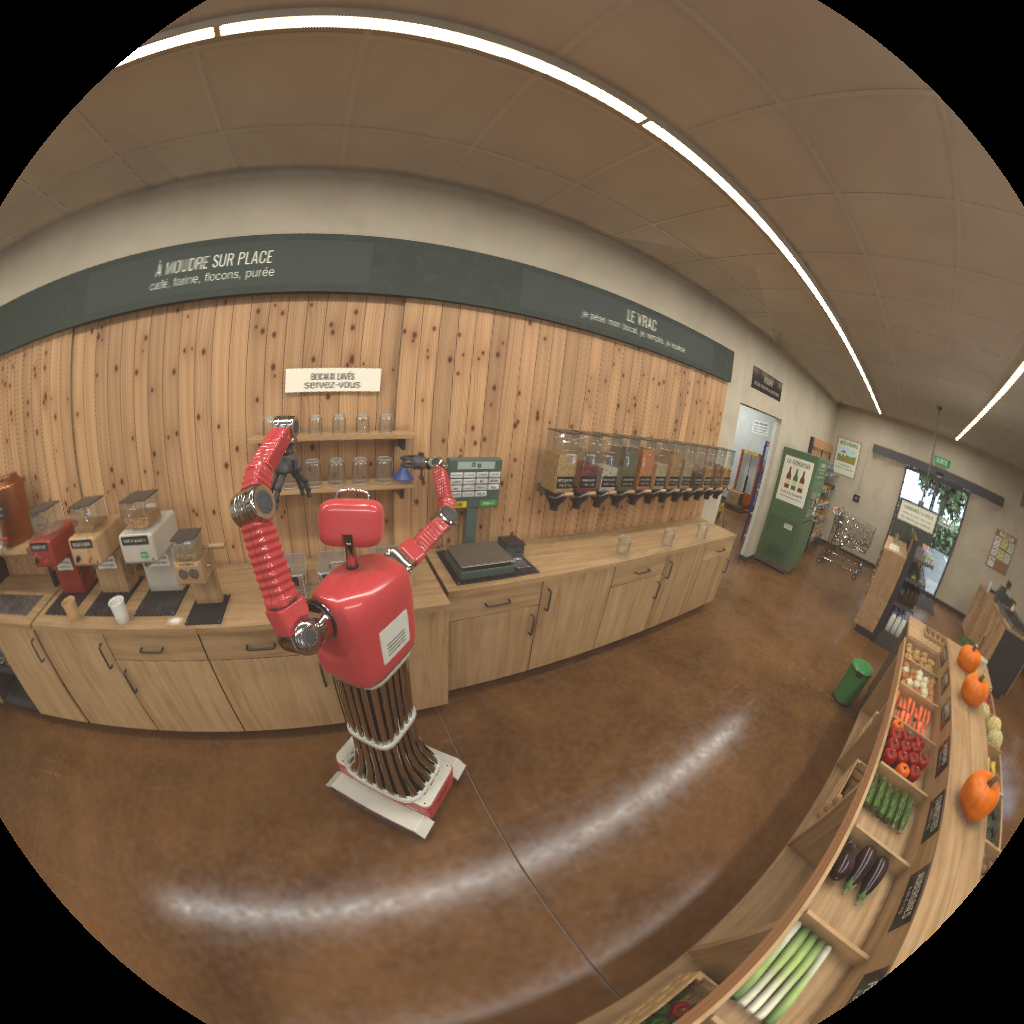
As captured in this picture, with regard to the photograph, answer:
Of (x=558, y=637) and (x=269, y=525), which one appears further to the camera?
(x=558, y=637)

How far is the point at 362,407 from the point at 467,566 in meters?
0.997

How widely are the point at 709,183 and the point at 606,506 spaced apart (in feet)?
7.532

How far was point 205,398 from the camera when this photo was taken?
127.8 centimetres

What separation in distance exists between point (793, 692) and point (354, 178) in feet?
15.184

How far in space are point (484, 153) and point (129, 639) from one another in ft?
9.387

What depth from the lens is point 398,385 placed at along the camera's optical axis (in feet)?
5.691

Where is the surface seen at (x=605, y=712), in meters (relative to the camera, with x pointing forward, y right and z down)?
(2.047, 0.611, 1.311)

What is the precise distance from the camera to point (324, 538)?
2.963ft

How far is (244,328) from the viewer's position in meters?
1.261

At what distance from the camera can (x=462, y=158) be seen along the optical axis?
1.155m

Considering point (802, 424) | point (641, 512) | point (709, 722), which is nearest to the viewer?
point (709, 722)

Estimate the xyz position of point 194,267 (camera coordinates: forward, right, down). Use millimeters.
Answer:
(952, -1537, -1184)

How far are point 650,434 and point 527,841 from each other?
2828 millimetres

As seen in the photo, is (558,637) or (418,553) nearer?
(418,553)

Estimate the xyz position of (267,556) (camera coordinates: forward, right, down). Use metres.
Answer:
(0.723, -0.589, 0.107)

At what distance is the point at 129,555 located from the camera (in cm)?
94.8

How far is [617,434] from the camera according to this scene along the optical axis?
2335mm

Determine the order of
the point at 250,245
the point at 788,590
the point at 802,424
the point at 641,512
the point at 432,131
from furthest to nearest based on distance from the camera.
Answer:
the point at 802,424, the point at 788,590, the point at 641,512, the point at 250,245, the point at 432,131

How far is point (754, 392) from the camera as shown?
3.312 meters

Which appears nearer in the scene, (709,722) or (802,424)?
(709,722)

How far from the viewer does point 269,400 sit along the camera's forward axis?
1459mm

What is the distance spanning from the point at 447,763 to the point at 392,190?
2922 millimetres
